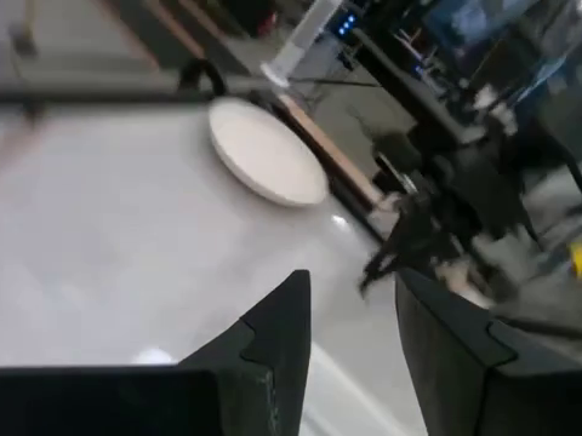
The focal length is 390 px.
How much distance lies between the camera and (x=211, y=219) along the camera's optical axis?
1.432 ft

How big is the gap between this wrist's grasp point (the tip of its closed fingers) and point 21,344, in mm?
240

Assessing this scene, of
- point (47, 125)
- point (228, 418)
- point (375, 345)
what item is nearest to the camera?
point (228, 418)

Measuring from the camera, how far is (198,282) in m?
0.367

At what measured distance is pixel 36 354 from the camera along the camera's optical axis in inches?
9.94

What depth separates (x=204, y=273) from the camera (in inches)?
14.93

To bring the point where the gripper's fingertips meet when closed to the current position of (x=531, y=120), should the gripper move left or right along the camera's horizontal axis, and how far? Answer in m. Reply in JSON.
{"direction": "right", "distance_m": 0.167}

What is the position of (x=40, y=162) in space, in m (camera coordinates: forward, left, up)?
(0.349, 0.214, 0.047)

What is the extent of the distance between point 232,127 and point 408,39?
839 millimetres

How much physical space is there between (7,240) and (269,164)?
0.338m

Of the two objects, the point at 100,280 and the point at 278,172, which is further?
the point at 278,172

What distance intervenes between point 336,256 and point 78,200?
322 millimetres

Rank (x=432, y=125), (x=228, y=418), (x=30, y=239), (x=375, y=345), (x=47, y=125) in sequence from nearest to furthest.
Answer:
(x=228, y=418) < (x=30, y=239) < (x=47, y=125) < (x=375, y=345) < (x=432, y=125)

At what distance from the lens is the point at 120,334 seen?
0.960 ft

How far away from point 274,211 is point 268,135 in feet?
0.486

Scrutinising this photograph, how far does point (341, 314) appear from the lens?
1.527 ft

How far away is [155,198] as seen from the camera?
40.6cm

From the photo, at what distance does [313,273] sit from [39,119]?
325 millimetres

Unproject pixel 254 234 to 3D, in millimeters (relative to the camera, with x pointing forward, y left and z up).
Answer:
(466, 43, -19)

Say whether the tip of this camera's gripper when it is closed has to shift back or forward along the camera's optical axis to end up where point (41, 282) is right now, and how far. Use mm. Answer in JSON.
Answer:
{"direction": "forward", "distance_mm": 175}

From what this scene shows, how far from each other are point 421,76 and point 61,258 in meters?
1.170

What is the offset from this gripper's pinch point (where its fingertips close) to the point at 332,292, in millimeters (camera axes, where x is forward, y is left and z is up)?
(374, -35, -72)

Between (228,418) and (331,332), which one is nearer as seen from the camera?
(228,418)

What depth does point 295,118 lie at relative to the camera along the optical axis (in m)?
0.746

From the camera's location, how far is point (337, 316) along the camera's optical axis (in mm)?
459

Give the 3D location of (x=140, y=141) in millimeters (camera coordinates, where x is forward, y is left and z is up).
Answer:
(448, 167, 85)

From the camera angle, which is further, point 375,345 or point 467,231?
point 375,345
